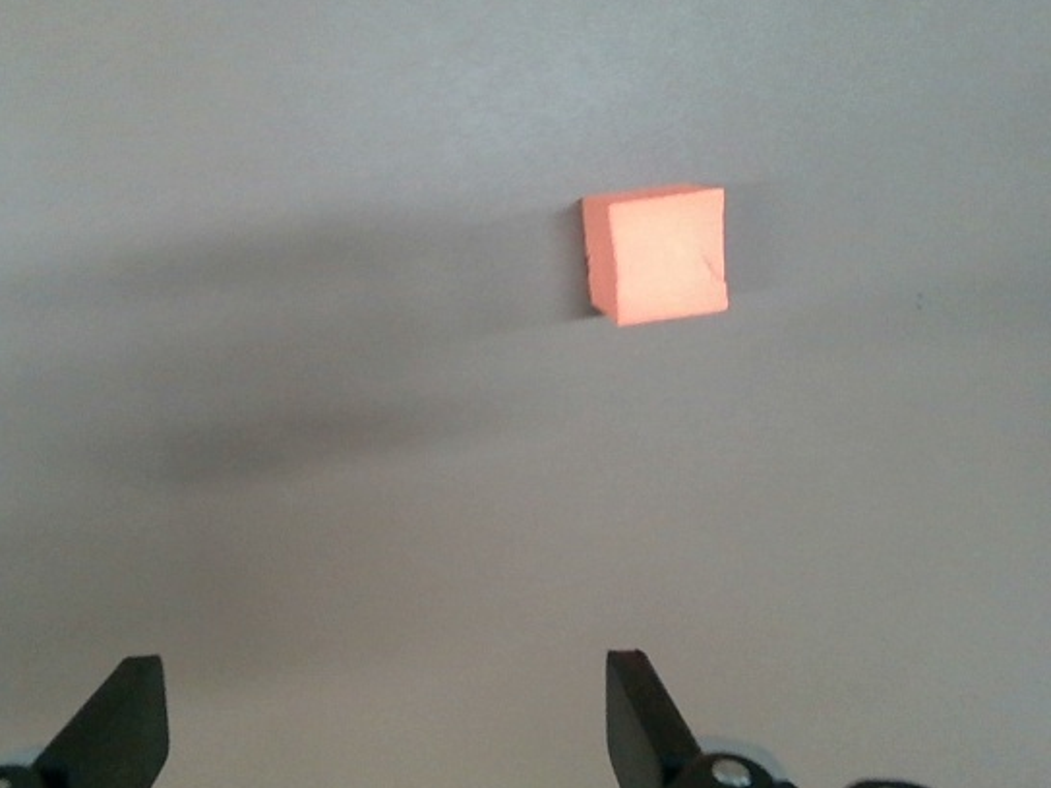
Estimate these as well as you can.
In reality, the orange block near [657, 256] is 0.08 meters wide.
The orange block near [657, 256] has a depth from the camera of 0.39 meters.
